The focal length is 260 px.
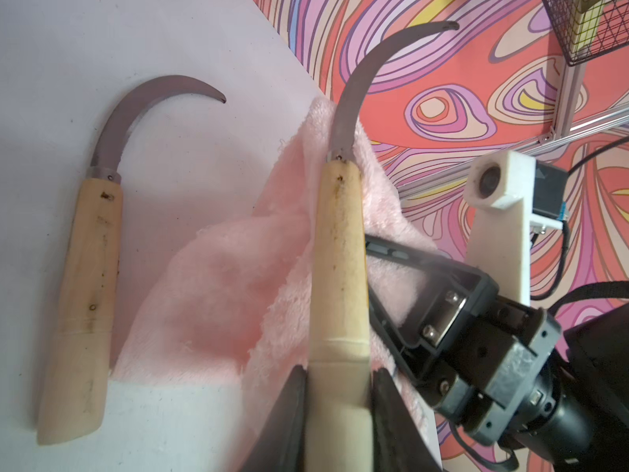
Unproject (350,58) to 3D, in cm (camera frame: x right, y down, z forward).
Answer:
(7.3, -32.4, 50.4)

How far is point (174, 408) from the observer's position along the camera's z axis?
0.188m

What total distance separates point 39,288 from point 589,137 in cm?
101.7

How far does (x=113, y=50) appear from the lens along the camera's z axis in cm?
21.2

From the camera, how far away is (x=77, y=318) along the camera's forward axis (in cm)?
14.4

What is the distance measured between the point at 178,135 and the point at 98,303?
0.146 meters

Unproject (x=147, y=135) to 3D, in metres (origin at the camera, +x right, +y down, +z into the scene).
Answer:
(-0.130, -0.074, 0.218)

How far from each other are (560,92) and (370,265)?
0.727m

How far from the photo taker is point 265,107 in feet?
1.167

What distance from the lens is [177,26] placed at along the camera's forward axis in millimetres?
267

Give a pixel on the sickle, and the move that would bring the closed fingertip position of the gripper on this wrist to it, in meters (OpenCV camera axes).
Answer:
(338,245), offset (0.002, -0.046, 0.012)

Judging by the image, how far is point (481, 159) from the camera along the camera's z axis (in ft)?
0.541

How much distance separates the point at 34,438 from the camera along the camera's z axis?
139 mm

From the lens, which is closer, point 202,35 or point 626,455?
point 626,455

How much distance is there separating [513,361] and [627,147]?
84.9 centimetres

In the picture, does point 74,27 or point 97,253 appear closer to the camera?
point 97,253

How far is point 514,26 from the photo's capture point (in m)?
0.457

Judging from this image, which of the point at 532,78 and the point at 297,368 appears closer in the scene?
the point at 297,368
